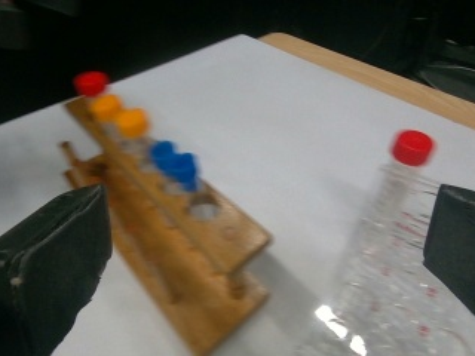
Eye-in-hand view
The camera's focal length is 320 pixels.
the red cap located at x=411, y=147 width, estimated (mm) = 17
